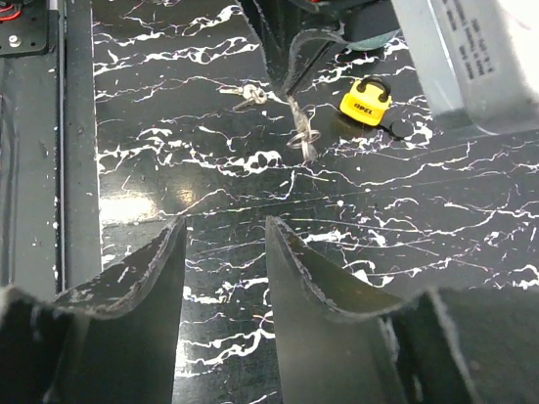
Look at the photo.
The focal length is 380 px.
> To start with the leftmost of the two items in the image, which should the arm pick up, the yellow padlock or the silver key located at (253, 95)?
the silver key
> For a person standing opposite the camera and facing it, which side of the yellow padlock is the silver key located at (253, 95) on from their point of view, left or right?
right
